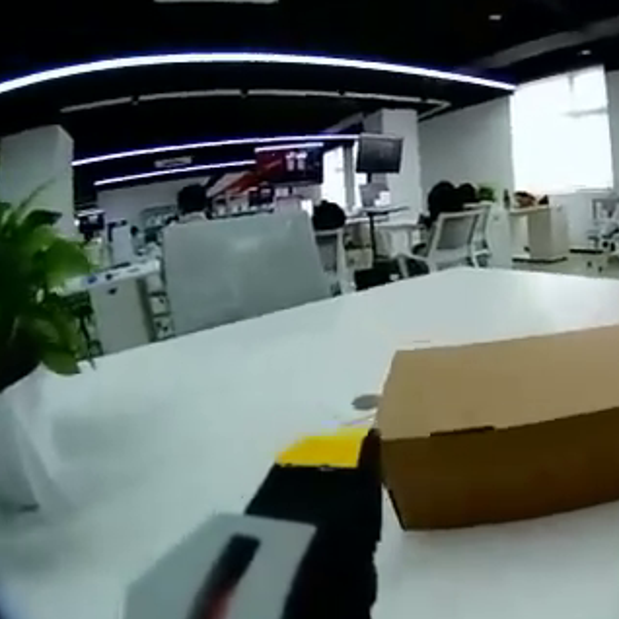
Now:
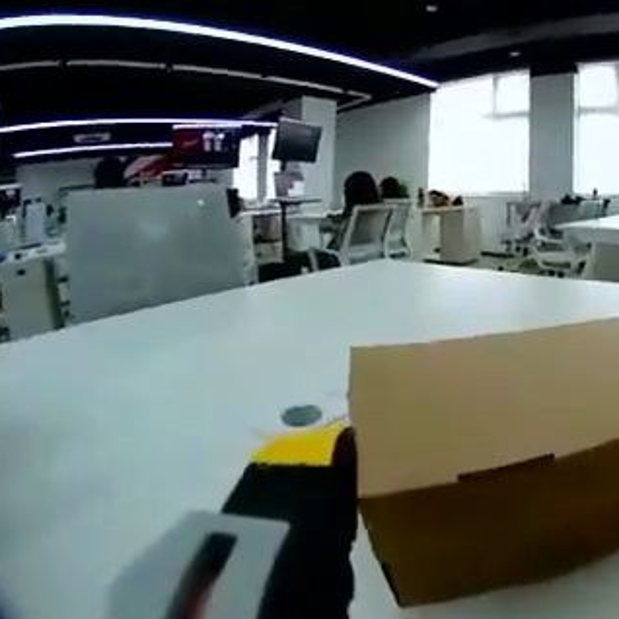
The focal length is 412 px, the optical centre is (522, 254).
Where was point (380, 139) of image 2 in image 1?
[464, 143]
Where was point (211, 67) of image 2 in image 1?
[286, 89]
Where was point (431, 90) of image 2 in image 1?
[509, 93]
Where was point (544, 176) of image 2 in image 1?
out of view
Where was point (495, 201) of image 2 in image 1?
[581, 198]
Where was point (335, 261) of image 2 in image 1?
[424, 267]
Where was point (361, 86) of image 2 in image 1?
[438, 94]
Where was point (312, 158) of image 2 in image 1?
[396, 169]
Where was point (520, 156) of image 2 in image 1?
[603, 152]
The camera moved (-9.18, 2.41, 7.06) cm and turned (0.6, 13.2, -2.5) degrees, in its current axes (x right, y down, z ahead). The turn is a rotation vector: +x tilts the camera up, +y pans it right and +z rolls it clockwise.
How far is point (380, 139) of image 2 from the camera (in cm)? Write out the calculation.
Match in image 1: (464, 143)
Lens distortion: too large to triangulate
Depth by eye: about 578.0 cm
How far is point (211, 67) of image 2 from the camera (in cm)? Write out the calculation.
Match in image 1: (286, 89)
Lens distortion: too large to triangulate
Depth by eye: about 339.1 cm
